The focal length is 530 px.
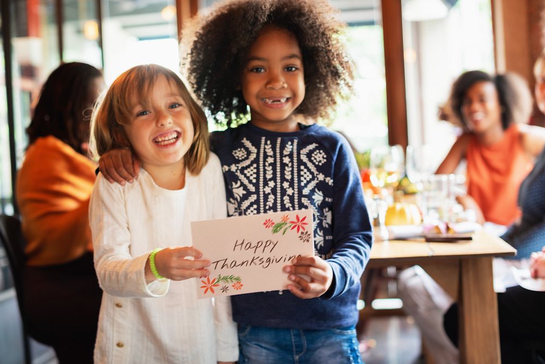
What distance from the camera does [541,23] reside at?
3.44 meters

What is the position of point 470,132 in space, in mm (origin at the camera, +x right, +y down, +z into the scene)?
(1169, -291, 3108)

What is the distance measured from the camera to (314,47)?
59.5 inches

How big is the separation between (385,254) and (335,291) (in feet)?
1.42

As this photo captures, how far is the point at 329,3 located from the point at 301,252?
82cm

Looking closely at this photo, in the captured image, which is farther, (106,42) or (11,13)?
(106,42)

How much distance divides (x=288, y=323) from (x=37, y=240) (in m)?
1.11

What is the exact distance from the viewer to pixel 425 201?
6.83ft

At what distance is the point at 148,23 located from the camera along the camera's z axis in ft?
14.1

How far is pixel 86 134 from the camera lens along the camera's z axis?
6.98 feet

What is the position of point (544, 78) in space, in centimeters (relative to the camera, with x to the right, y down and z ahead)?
(111, -42, 214)

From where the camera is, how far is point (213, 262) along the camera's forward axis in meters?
1.12

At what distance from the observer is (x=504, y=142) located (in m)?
2.95

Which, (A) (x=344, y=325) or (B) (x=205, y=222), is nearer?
(B) (x=205, y=222)

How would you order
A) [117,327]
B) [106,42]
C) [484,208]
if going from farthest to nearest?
[106,42]
[484,208]
[117,327]

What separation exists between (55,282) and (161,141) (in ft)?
3.13

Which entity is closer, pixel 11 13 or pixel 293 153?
pixel 293 153

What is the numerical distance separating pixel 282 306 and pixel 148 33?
3461 millimetres

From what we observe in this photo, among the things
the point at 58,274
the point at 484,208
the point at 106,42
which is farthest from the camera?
the point at 106,42

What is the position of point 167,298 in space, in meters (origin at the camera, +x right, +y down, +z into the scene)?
(-0.26, 0.29, 1.29)

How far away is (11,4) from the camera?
10.3ft

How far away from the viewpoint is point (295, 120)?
1.53 meters

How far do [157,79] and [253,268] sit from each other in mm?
524
